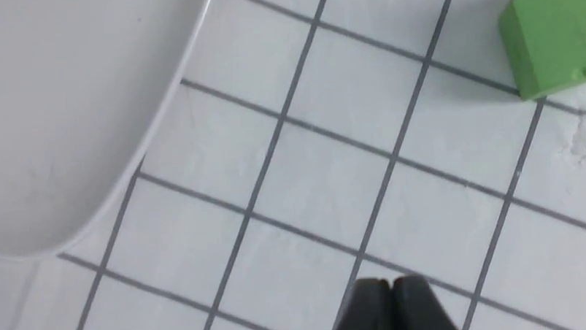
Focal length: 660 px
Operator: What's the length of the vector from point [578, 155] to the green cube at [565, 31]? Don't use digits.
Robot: five centimetres
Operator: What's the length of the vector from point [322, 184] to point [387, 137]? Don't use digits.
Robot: three centimetres
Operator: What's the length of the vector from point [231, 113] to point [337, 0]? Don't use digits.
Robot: six centimetres
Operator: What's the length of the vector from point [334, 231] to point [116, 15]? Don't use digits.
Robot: twelve centimetres
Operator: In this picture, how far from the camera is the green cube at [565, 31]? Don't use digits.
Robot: twenty-one centimetres
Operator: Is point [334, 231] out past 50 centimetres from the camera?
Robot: no
